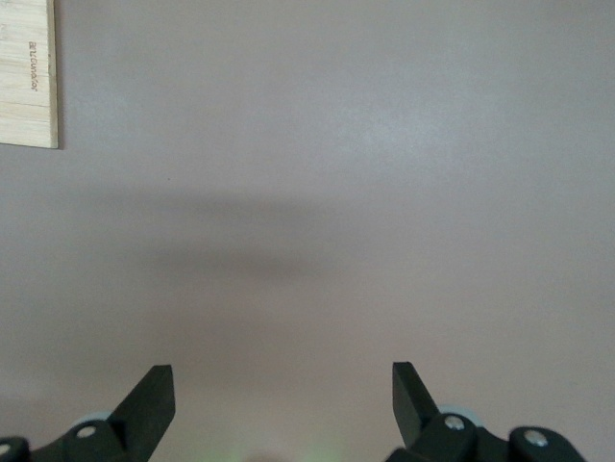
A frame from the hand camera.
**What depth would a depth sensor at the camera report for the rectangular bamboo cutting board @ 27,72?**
about 0.567 metres

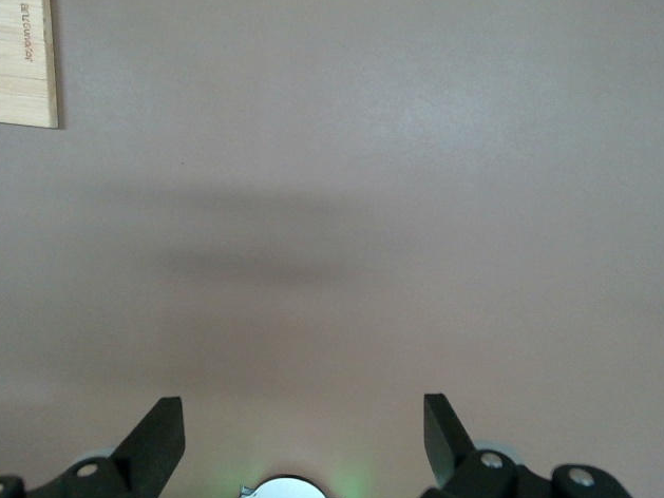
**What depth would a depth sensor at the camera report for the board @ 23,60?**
about 0.557 metres

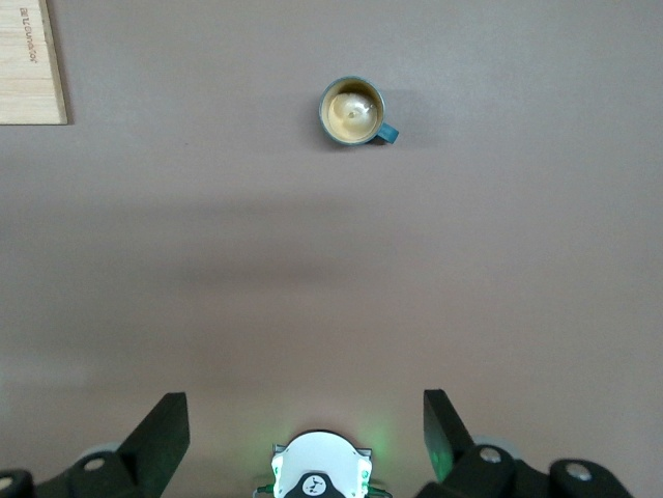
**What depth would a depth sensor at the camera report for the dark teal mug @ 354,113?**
about 0.582 metres

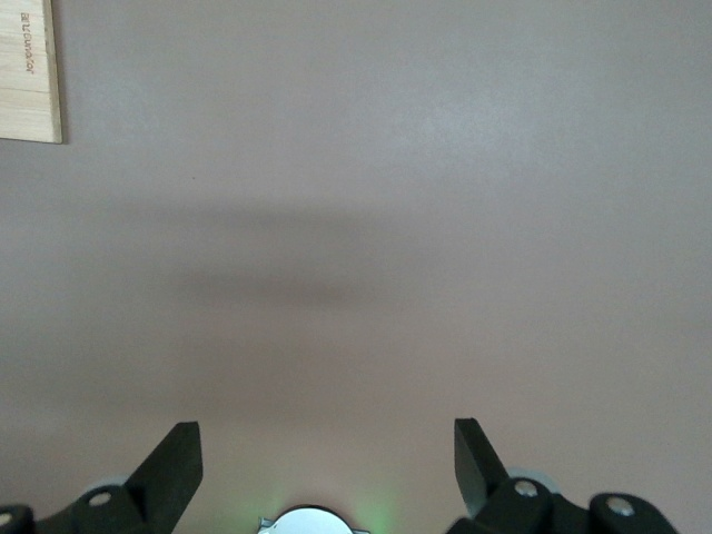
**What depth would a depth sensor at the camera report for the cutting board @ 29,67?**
about 0.554 metres

